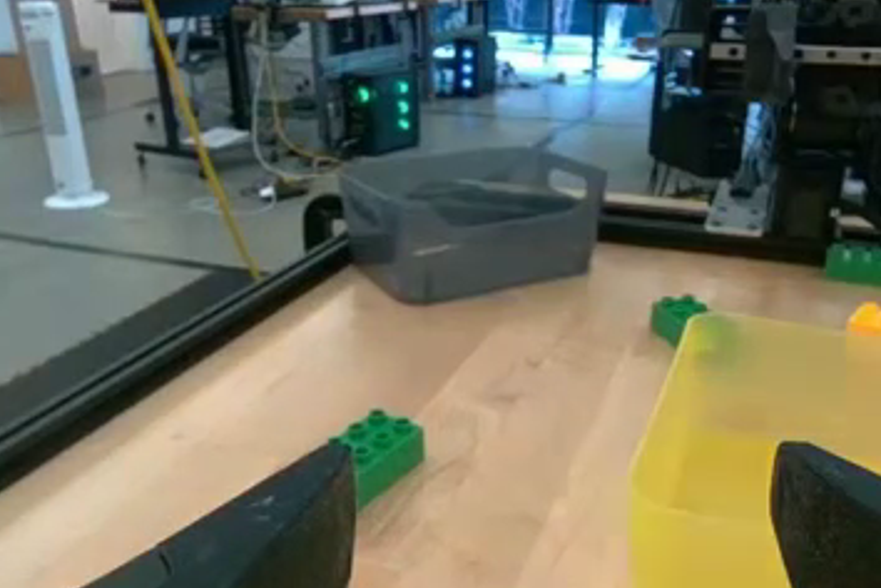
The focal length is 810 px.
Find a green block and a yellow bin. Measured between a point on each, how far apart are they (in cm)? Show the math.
Green block: pixel (384, 442), depth ≈ 39.0 cm
Yellow bin: pixel (777, 382), depth ≈ 41.4 cm
Difference in the image plane ≈ 20.1 cm
Depth difference = 41.4 - 39.0 = 2.4 cm
Total distance = √(difference in the image plane² + depth difference²) = √(20.1² + 2.4²) = 20.2 cm
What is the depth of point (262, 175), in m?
4.036
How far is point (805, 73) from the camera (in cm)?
52.1
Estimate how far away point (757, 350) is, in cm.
41.2
